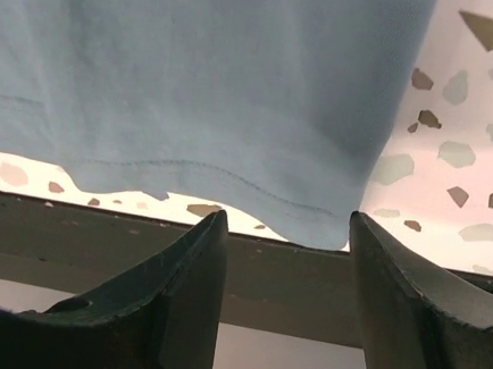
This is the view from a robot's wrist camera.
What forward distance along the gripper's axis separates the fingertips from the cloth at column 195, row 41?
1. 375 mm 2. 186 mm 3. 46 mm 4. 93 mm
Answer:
3
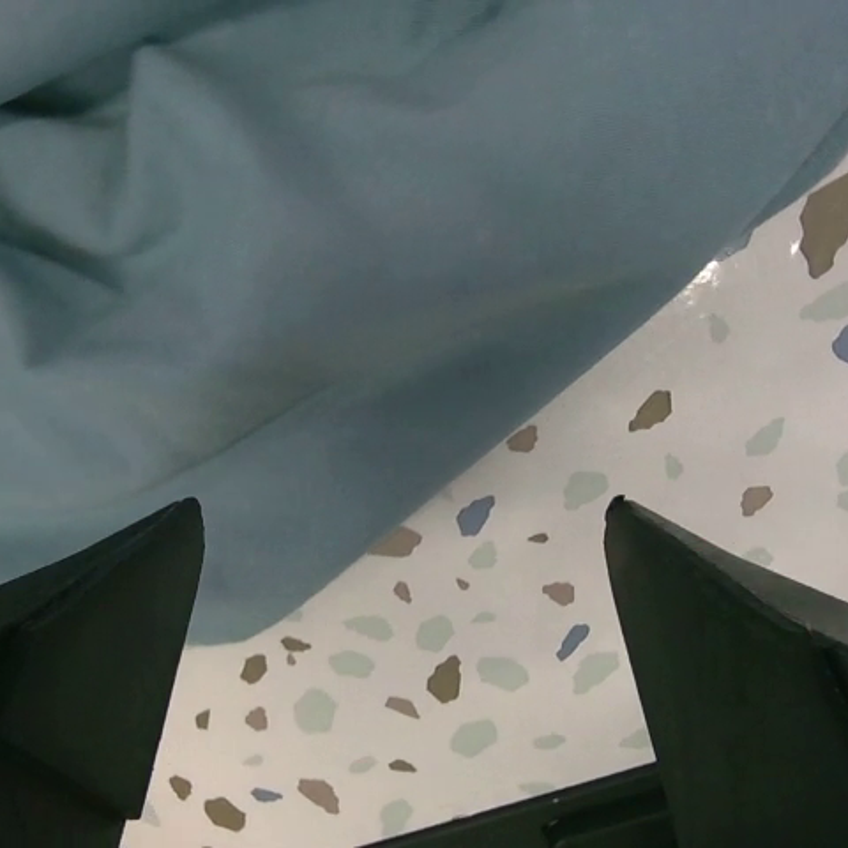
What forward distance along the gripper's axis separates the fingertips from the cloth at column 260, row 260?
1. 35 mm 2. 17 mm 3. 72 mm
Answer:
3
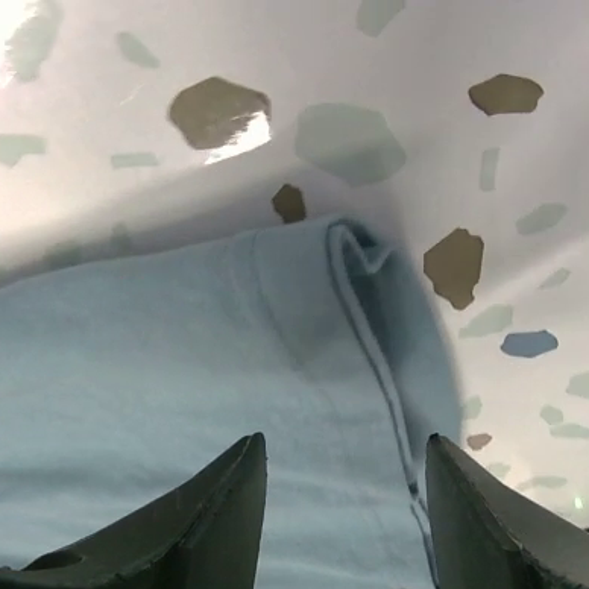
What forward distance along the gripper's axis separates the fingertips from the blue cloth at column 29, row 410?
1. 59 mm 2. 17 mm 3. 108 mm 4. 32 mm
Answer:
4
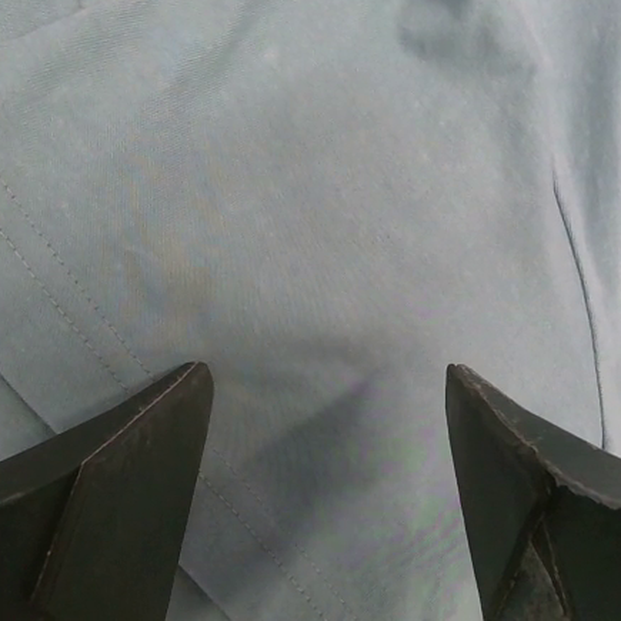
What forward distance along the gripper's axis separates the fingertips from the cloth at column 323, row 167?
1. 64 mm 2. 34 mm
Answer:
1
